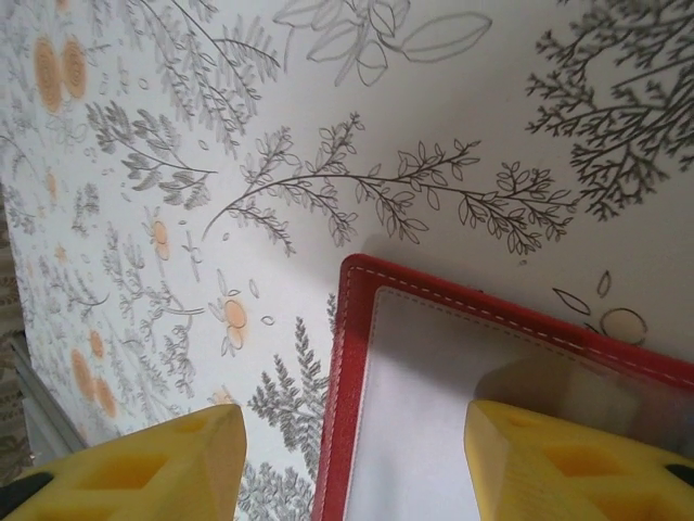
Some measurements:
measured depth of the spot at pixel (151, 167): 18 cm
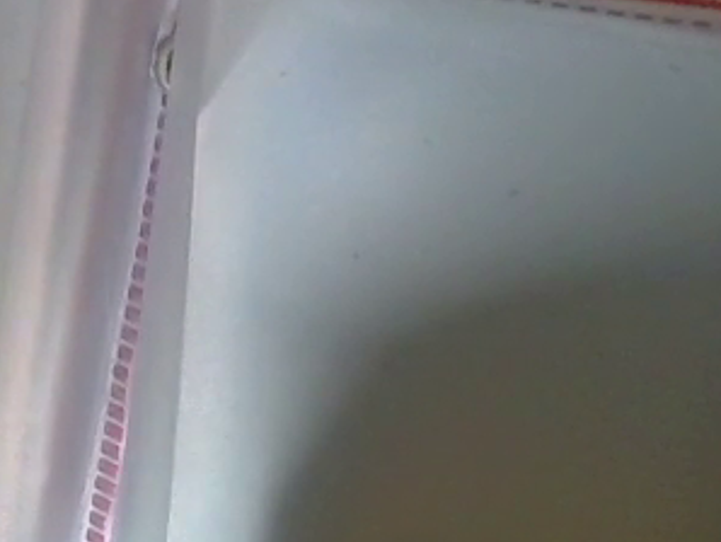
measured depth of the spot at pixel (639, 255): 7 cm
